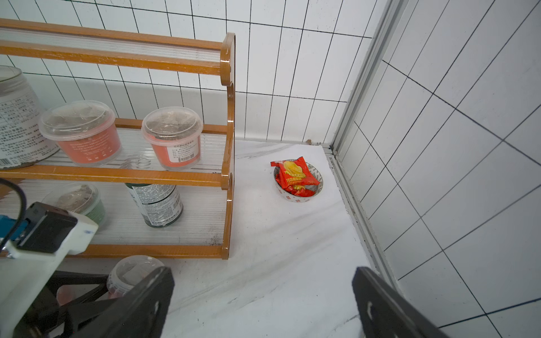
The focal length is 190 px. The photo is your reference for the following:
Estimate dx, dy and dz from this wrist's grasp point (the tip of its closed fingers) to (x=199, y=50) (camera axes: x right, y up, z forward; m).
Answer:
(-0.084, 0.196, 0.153)

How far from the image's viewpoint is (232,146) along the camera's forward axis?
0.319m

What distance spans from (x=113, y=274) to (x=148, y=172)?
13.5cm

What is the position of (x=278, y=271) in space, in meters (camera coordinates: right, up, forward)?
(0.028, -0.177, 0.351)

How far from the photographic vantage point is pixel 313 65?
520 mm

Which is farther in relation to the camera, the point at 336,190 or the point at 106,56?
the point at 336,190

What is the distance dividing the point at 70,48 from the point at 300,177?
0.397 meters

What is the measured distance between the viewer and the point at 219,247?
0.356 m

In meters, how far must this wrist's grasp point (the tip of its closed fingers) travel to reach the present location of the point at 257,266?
0.285

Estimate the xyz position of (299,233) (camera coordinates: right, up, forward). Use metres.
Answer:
(0.079, -0.131, 0.411)

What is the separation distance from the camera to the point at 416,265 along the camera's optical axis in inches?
14.34

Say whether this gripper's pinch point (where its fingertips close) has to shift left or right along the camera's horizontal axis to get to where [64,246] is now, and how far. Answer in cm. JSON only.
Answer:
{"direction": "left", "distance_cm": 18.4}

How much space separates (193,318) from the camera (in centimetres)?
29.0

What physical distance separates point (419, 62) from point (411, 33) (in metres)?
0.069

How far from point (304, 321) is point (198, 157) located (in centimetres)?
29.7

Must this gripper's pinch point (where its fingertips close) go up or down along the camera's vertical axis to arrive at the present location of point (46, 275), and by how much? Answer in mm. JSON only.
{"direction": "down", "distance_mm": 37}

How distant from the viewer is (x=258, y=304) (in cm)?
31.2

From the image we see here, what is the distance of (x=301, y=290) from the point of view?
334mm

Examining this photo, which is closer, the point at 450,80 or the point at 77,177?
the point at 77,177

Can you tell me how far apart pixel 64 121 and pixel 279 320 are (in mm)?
402

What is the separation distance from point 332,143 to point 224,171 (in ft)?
1.720

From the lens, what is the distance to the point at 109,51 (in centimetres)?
20.7

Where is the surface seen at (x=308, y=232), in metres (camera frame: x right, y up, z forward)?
(0.098, -0.129, 0.417)

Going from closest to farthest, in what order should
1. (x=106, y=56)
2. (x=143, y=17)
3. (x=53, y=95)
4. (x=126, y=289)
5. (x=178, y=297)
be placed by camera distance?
(x=106, y=56), (x=126, y=289), (x=178, y=297), (x=143, y=17), (x=53, y=95)

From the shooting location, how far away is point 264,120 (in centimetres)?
62.5

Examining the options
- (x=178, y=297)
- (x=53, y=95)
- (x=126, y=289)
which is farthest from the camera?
(x=53, y=95)

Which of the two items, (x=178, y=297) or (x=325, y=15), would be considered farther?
(x=325, y=15)
